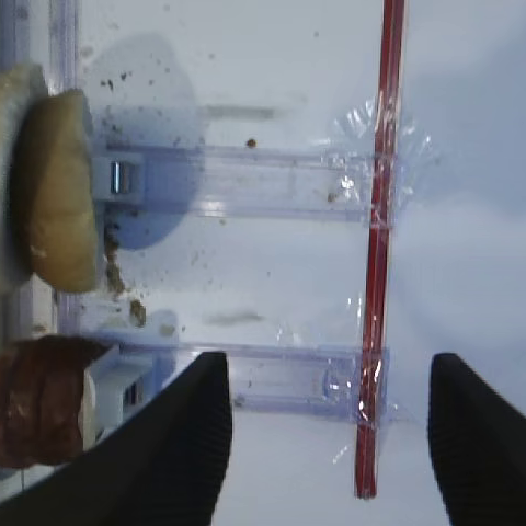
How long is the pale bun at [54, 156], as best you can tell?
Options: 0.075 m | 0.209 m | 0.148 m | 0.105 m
0.075 m
